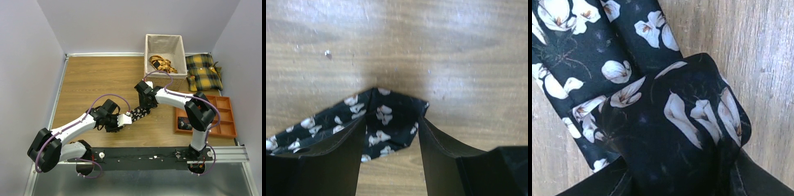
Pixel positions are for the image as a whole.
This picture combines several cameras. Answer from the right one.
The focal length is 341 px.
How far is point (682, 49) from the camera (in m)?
0.155
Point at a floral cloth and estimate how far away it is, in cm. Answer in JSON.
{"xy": [688, 117], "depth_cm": 10.3}
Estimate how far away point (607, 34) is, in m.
0.145
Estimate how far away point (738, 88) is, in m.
0.162
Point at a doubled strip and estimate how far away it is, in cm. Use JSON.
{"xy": [562, 8], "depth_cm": 14.1}
